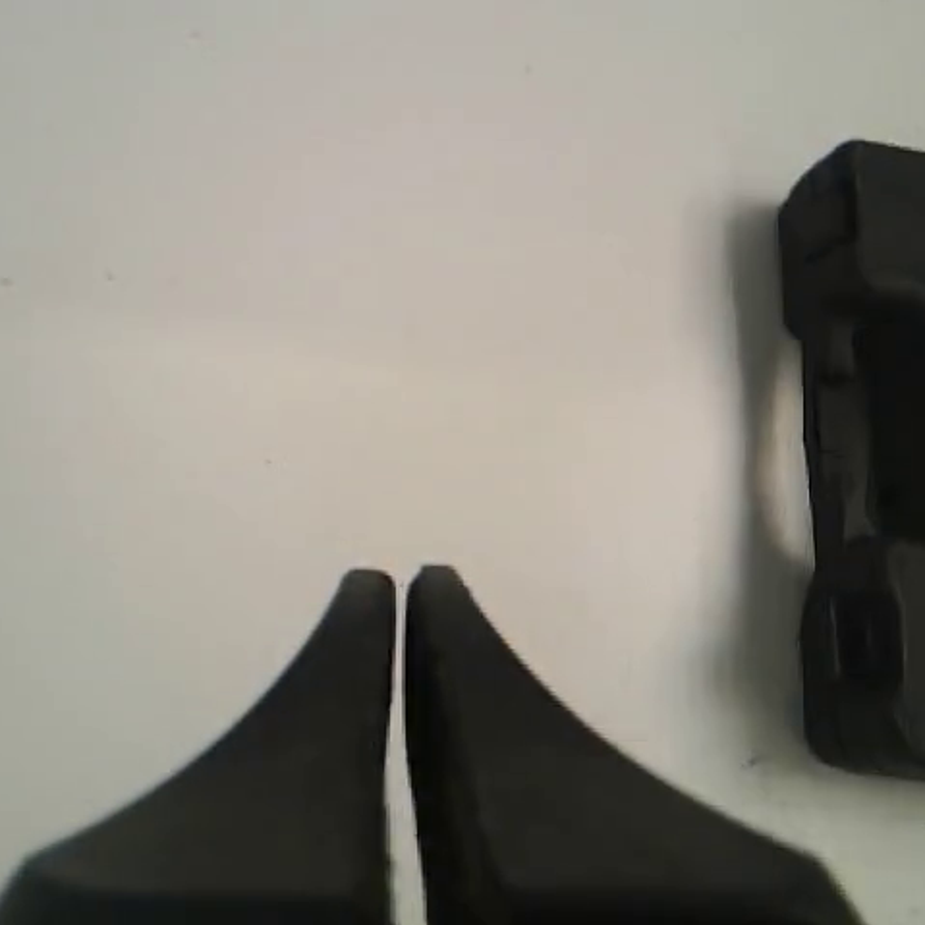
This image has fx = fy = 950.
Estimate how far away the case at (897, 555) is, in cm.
39.4
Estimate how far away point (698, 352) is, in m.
0.44
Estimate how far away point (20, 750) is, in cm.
34.7
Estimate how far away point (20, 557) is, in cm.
36.9
